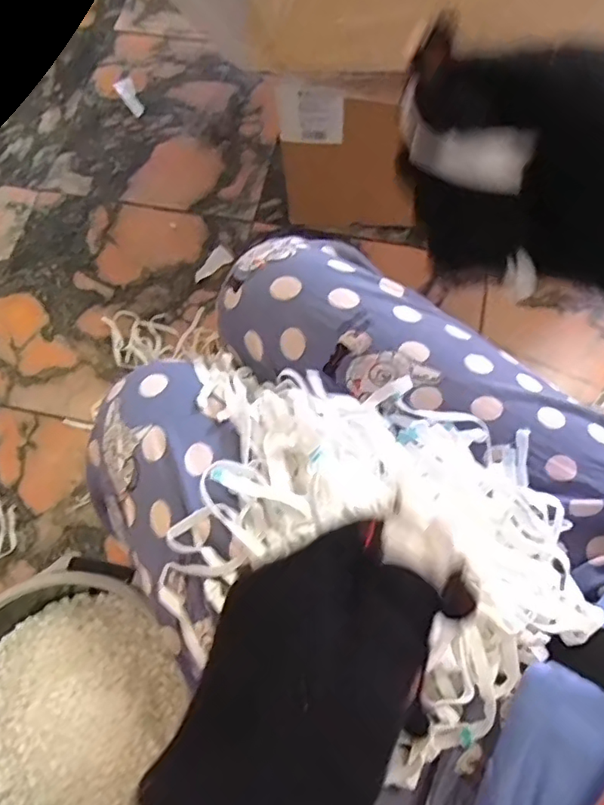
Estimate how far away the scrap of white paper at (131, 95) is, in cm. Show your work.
Opposite edges: (120, 79), (138, 118)
Actual size ≈ 8.2 cm
Apparent size = √((138 − 120)² + (118 − 79)²) = 43 px
Focal length ≈ 550 px
Depth = focal length × actual size / apparent size = 550 × 8.2 / 43 = 104.9 cm
